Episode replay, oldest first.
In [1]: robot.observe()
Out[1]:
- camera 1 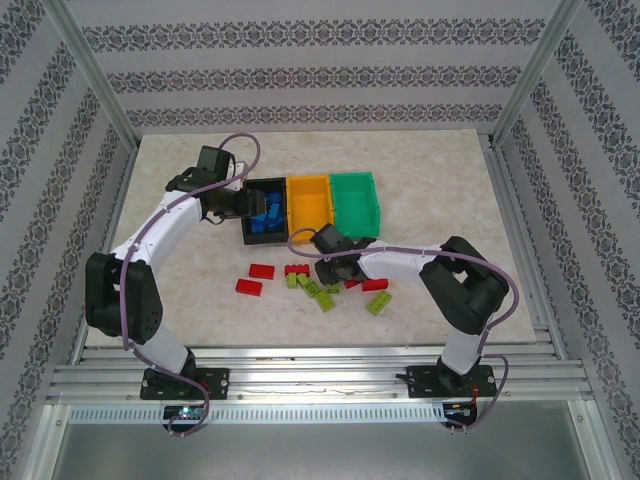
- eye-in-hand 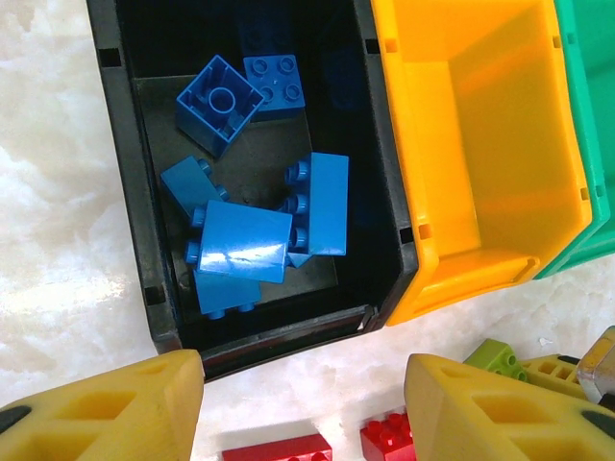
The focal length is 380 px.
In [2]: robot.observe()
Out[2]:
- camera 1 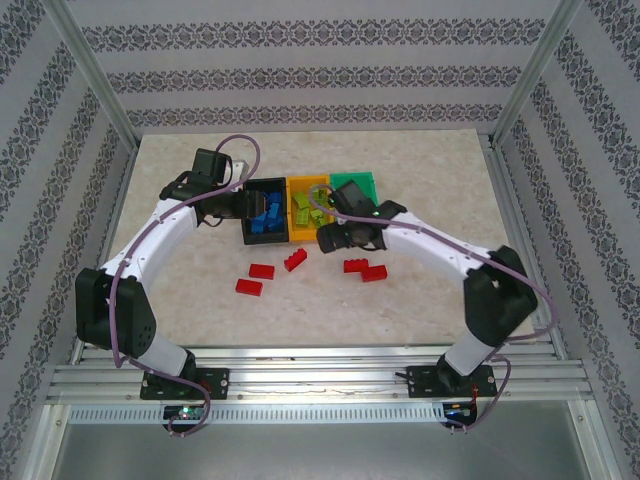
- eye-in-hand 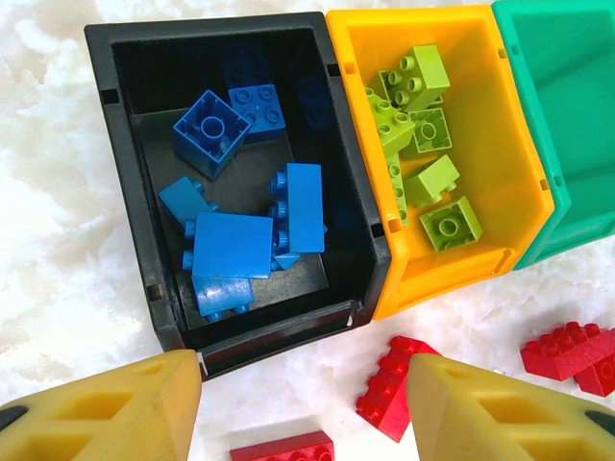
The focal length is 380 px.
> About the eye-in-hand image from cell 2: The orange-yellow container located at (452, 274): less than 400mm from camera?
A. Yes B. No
A
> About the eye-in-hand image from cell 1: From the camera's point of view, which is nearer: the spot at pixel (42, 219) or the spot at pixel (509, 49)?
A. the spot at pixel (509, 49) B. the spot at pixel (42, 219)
B
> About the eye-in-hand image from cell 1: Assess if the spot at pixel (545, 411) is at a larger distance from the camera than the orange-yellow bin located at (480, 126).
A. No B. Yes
A
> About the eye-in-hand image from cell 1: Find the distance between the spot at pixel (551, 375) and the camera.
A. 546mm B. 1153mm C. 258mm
C
